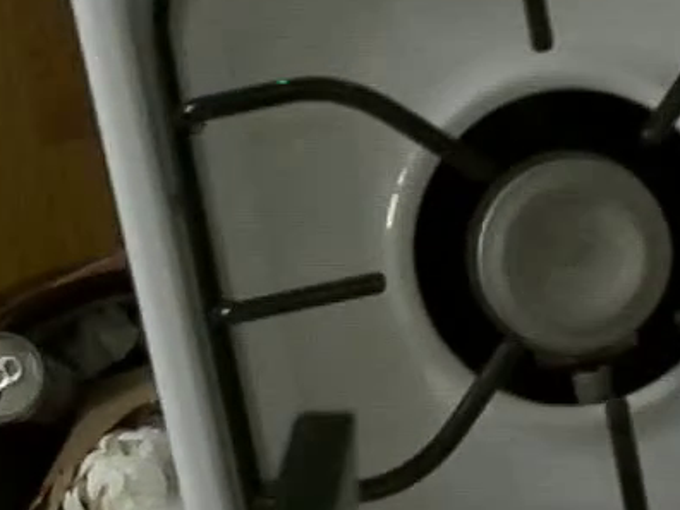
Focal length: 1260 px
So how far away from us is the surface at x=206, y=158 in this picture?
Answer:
402 millimetres
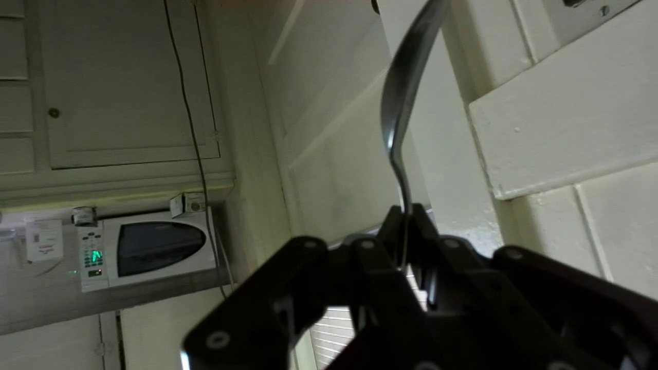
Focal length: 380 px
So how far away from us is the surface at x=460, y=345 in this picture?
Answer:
85 millimetres
